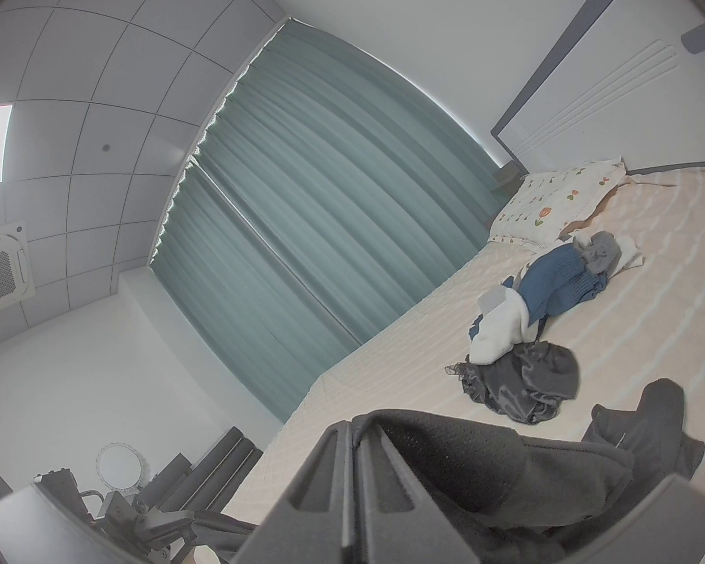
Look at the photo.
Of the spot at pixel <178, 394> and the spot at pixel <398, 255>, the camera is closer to the spot at pixel <398, 255>.
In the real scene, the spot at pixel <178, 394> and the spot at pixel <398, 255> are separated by 9 ft, point to point.
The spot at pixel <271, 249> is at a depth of 6 ft.
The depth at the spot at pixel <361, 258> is 6 ft.
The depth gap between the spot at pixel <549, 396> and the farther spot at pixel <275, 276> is 6 ft.
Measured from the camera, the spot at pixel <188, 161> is 6 ft away.
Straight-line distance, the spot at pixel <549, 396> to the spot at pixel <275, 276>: 7 ft.
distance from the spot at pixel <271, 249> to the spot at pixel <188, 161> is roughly 5 ft
